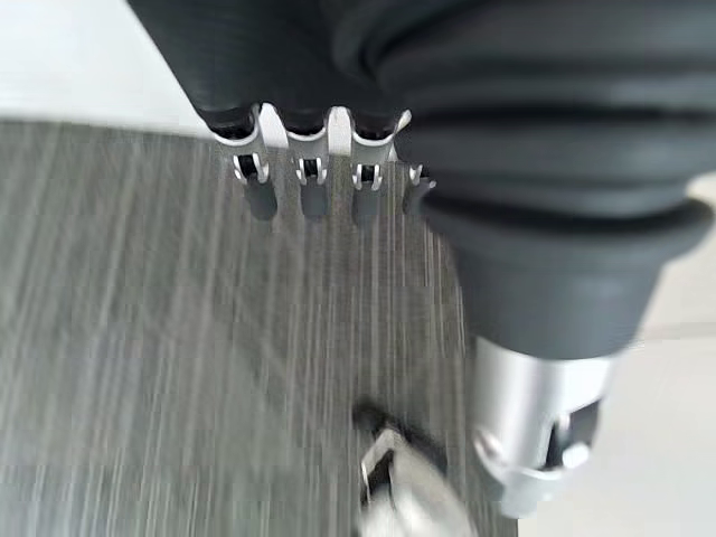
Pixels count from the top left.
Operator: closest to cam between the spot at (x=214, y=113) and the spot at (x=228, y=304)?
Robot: the spot at (x=214, y=113)
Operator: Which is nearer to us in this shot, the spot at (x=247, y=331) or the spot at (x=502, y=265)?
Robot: the spot at (x=502, y=265)
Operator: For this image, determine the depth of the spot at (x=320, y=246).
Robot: 69.7 cm
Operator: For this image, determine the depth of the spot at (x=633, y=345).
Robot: 44.5 cm
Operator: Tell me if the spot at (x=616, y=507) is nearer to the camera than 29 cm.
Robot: no
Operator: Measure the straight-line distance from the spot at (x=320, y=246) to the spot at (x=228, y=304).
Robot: 20.4 cm
